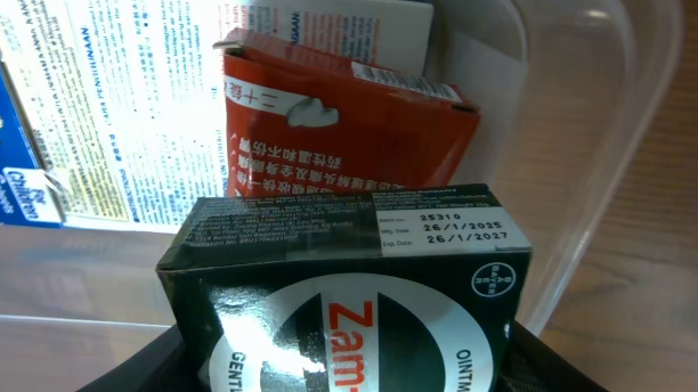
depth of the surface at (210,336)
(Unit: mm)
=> Roughly 70 mm
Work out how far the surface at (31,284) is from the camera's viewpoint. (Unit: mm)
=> Roughly 215 mm
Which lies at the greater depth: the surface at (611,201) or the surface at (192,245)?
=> The surface at (611,201)
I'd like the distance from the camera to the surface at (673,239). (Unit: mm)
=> Roughly 200 mm
